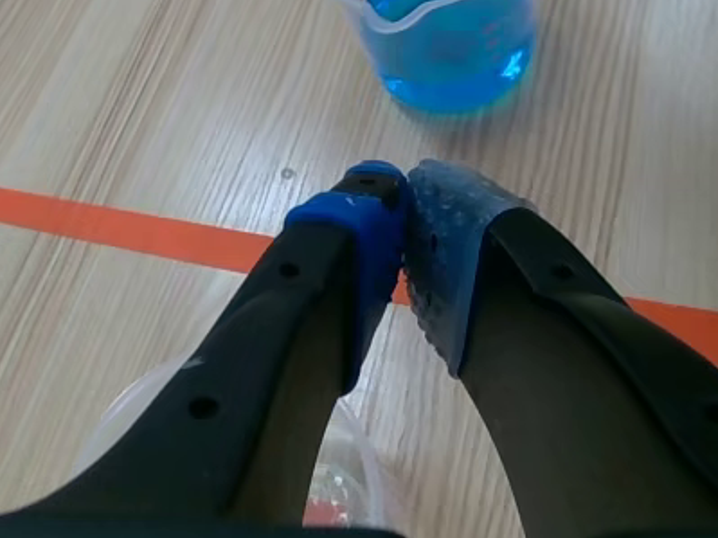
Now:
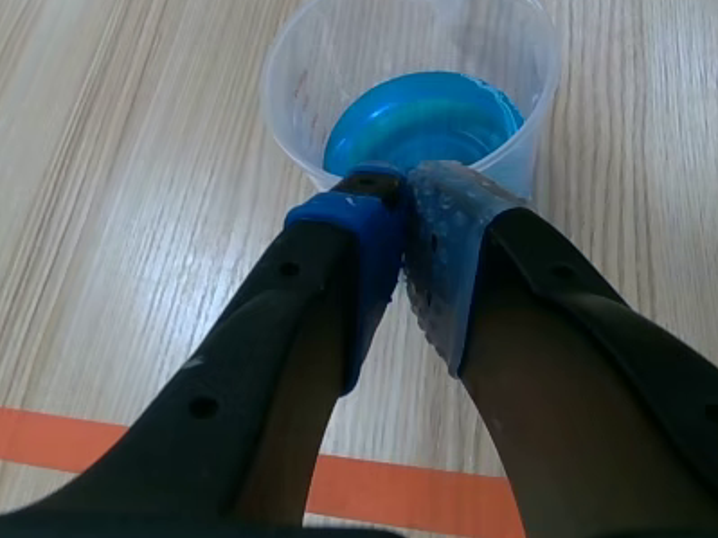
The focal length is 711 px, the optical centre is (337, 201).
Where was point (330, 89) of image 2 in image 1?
out of view
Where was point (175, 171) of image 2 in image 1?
[243, 32]
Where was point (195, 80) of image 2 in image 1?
out of view
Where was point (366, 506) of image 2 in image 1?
hidden
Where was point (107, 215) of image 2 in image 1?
[184, 64]
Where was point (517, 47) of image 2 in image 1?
out of view
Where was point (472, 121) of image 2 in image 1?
out of view
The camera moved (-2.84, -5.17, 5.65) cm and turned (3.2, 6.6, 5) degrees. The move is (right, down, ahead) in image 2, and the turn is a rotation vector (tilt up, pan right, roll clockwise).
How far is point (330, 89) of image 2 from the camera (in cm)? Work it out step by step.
Match in image 1: out of view, so can't triangulate
Estimated depth ≈ 26.9 cm
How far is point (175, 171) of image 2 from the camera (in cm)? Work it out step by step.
Match in image 1: (243, 32)
Lens distortion: small
Corrected for the turn = (243, 32) rotated by (-3.2, -6.6, -5) degrees = (147, 83)
Parallax in y = 83 - 171 = -88 px
Pixels from centre = 83 - 201 = -118 px
Depth = (focal length * move down - pixels from centre * move ahead) / parallax = (711 * (-5.17) - (-118) * 5.65) / (-88) = (-3675.87 - (-666.7)) / (-88) = -3009.17 / (-88) = 34.2 cm
